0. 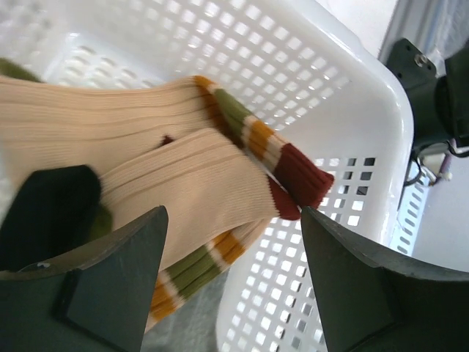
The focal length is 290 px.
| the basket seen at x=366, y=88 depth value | 0.181 meters |
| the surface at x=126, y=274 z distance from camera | 0.098 meters |
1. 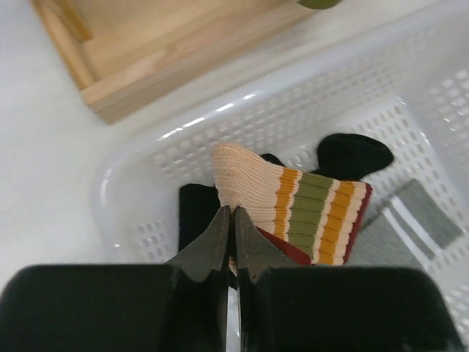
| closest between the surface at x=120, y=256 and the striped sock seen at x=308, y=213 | The surface at x=120, y=256 |
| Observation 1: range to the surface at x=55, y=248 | 0.288 meters |
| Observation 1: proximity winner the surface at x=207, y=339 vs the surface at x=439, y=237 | The surface at x=207, y=339 |
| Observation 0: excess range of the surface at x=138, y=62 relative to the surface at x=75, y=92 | 0.030 meters |
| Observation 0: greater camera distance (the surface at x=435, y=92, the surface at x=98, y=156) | The surface at x=435, y=92 |
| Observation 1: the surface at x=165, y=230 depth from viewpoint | 0.244 meters |
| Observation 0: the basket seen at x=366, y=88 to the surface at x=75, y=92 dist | 0.193 meters |
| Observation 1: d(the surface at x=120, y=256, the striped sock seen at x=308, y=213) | 0.139 meters |
